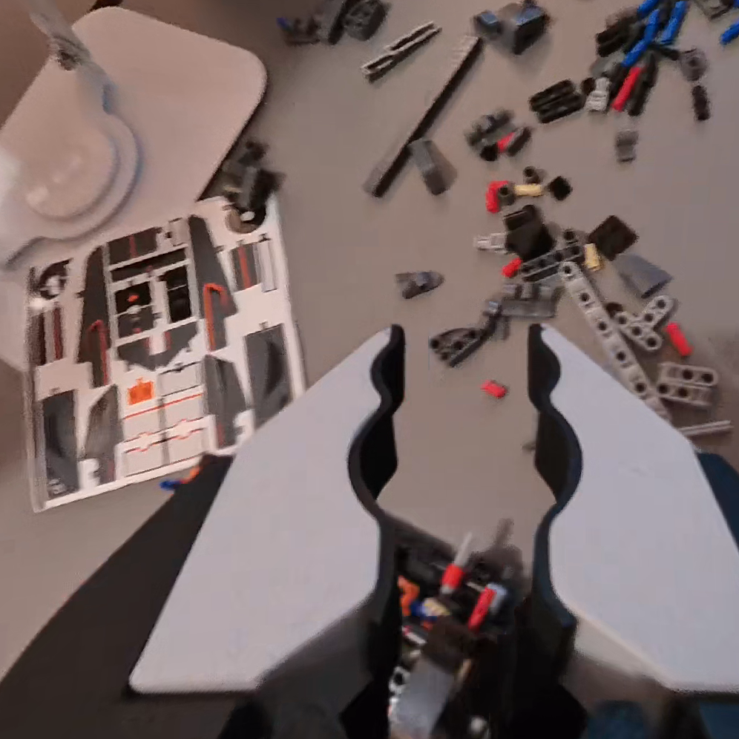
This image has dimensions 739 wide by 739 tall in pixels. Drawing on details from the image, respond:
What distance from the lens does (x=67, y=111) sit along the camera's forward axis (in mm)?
421

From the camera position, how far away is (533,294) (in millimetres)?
267

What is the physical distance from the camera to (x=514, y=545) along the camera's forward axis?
24.6 centimetres

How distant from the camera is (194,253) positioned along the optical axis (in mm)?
355

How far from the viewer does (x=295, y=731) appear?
58mm

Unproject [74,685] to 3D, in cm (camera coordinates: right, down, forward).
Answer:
(-2.9, 3.3, 6.7)

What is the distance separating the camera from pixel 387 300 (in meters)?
0.303

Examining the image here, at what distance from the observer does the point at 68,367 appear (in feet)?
1.191

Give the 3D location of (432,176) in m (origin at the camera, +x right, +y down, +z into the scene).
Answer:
(0.036, -0.096, 0.300)

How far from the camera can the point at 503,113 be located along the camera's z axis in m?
0.300

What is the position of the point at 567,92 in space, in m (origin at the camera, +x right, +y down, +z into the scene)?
(0.103, -0.139, 0.293)

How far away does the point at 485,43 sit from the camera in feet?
1.066
